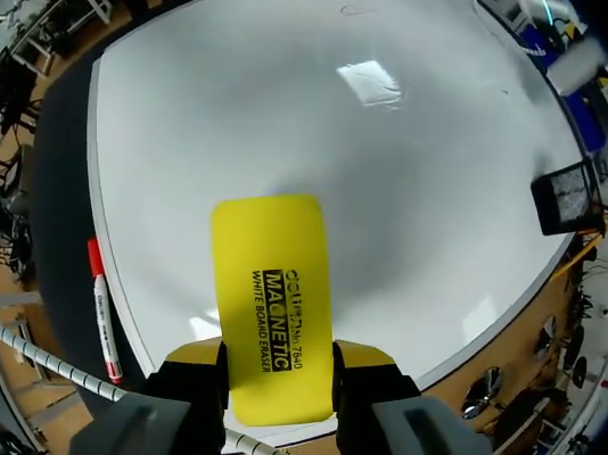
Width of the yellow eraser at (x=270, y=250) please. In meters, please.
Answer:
The width across the yellow eraser at (x=270, y=250) works out to 0.046 meters.
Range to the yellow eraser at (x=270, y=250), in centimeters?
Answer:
The yellow eraser at (x=270, y=250) has a depth from the camera of 9.8 centimeters.
